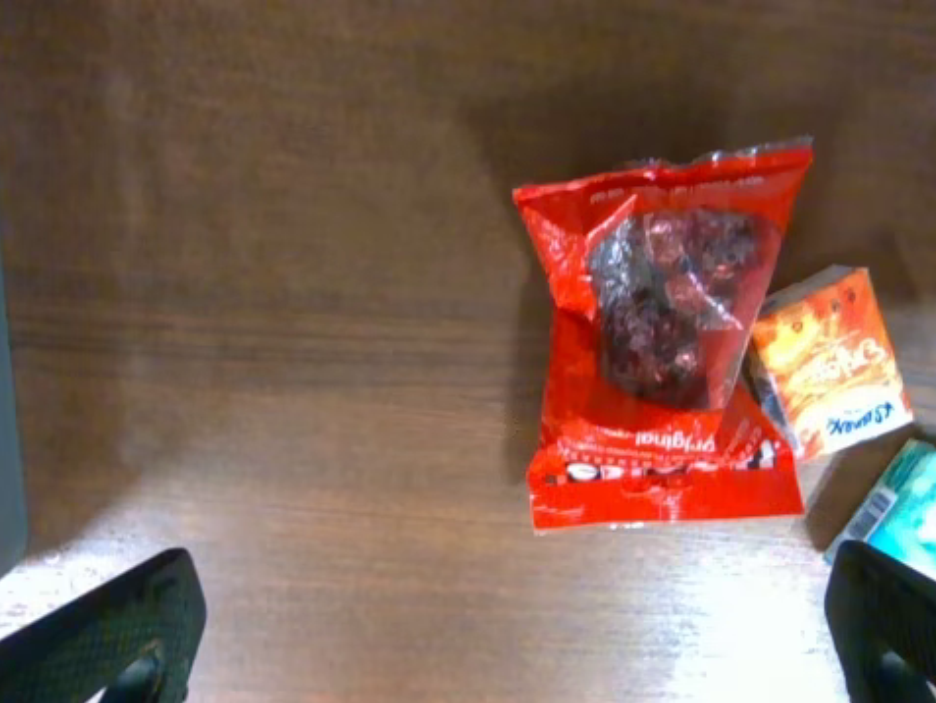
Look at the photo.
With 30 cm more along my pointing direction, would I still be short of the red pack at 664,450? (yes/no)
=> no
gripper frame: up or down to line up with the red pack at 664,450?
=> down
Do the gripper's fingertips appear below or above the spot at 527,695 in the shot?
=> above
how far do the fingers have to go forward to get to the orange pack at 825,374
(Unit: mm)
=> ~169 mm
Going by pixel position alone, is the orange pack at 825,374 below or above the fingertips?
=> above
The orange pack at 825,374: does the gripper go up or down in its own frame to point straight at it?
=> down
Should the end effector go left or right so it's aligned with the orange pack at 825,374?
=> right
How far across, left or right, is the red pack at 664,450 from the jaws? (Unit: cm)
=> right by 5.7 cm
